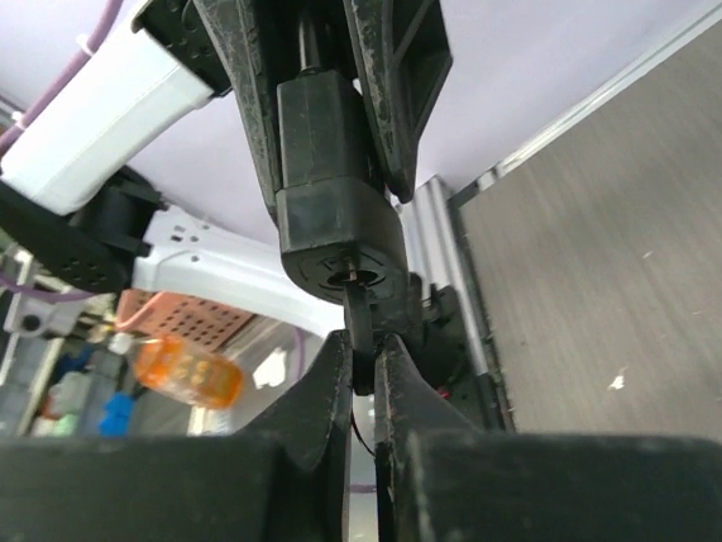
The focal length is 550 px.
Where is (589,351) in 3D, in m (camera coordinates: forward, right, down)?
(0.480, 0.204, 0.071)

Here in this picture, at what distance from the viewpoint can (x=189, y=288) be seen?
46.1cm

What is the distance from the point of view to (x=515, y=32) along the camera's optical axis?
25.61 inches

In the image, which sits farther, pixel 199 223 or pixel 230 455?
pixel 199 223

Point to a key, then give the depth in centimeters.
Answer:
(363, 332), 13.3 centimeters

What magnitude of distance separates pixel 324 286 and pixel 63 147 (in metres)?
0.286

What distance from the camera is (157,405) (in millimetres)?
3342

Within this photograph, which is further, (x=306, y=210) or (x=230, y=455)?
(x=306, y=210)

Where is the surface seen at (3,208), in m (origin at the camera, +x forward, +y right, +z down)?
(0.380, -0.247, -0.043)

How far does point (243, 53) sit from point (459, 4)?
55.7 centimetres

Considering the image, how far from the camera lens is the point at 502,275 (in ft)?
1.985

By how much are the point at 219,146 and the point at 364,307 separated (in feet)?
2.143

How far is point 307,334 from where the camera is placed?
2.717ft

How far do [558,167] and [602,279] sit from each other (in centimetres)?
17.2

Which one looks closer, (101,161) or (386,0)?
(386,0)

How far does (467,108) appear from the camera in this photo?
72.1 centimetres

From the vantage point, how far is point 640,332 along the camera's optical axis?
17.84 inches

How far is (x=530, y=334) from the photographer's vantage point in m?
0.535
